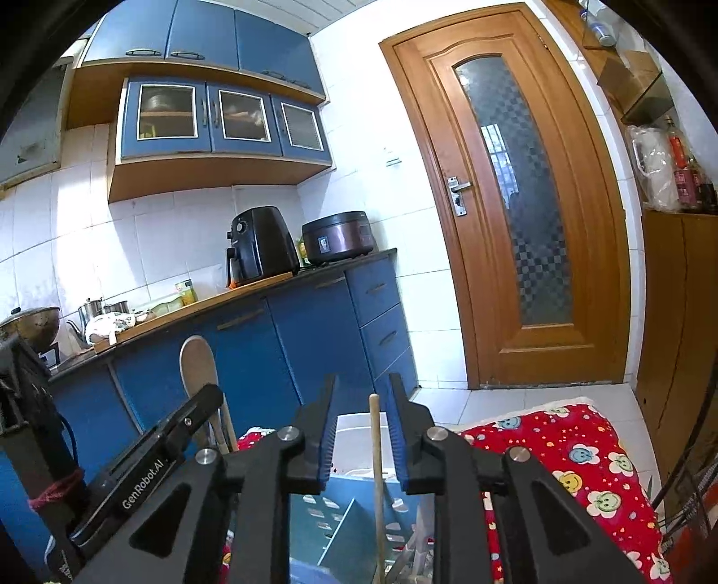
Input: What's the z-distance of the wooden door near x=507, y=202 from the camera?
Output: about 988 millimeters
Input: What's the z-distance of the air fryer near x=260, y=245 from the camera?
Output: about 927 millimeters
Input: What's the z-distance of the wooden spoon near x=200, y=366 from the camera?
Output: about 174 millimeters
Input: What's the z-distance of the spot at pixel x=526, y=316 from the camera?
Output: about 1095 millimeters
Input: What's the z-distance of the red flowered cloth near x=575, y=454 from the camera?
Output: about 204 millimeters
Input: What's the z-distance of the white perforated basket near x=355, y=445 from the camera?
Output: about 300 millimeters
